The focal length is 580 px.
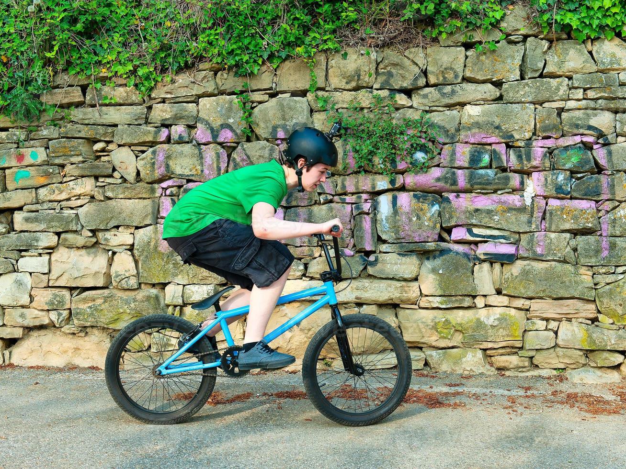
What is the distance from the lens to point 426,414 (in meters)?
3.63

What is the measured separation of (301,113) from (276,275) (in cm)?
174

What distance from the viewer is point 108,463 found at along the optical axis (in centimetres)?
295

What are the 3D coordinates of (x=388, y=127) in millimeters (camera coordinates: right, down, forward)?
(588, -831, 4472)

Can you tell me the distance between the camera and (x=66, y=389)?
4.34 m

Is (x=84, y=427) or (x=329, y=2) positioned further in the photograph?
(x=329, y=2)

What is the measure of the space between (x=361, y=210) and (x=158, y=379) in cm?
198

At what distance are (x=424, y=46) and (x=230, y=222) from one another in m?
2.30

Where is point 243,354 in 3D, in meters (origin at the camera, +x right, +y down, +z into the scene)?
(-0.41, 0.70, 3.37)

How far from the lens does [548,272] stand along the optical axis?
14.3ft

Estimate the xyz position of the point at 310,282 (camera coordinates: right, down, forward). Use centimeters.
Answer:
(-2, 38, 464)

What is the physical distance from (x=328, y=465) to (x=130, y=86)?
3.44 metres

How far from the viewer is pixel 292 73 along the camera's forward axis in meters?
4.68

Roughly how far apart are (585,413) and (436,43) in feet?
9.55

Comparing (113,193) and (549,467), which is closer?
(549,467)

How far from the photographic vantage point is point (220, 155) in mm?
4711

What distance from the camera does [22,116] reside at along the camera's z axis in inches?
192

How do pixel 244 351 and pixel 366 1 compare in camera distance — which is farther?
pixel 366 1

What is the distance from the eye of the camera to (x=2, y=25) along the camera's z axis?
4.88m

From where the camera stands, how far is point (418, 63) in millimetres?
4550

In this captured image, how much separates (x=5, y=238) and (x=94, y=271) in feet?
2.75

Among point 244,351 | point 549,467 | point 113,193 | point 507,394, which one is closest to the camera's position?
point 549,467

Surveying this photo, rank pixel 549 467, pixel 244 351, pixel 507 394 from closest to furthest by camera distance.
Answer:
pixel 549 467, pixel 244 351, pixel 507 394
